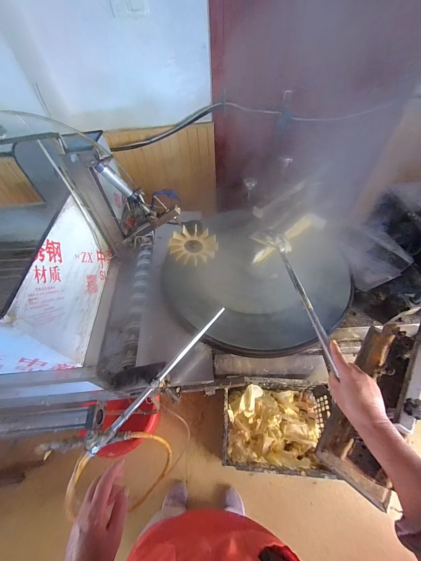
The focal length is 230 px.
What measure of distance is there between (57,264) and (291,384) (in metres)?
1.045

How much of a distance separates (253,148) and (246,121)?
0.564 ft

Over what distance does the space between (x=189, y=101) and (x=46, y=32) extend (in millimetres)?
741

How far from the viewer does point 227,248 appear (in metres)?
0.915

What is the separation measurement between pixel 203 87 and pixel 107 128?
2.114 feet

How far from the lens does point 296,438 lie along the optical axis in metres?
1.026

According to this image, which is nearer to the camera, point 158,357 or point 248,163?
point 158,357

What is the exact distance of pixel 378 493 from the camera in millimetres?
489

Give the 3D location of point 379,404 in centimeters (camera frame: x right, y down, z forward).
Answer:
(28.2, 20.7, 37.6)

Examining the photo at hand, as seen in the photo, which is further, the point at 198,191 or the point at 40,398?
the point at 198,191

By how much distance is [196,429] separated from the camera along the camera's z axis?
46.87 inches

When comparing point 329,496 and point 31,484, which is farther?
point 31,484

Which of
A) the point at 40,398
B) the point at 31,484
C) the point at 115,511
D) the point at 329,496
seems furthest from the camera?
the point at 31,484

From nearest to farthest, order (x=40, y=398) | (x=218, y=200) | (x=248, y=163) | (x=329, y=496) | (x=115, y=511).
(x=115, y=511), (x=40, y=398), (x=329, y=496), (x=248, y=163), (x=218, y=200)

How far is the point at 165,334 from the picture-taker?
0.830 m

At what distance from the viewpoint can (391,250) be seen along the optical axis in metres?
0.828

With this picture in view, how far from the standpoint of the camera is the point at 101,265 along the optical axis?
2.408 feet

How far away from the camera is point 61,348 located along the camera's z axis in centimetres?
51.4

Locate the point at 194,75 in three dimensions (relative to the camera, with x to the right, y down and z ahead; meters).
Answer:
(-0.096, -1.242, 1.364)

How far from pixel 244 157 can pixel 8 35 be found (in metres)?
1.309

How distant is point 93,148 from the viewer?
53.6 cm

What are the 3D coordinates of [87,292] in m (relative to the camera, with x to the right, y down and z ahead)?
(-0.348, 0.035, 0.640)

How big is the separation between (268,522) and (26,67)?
2.397m
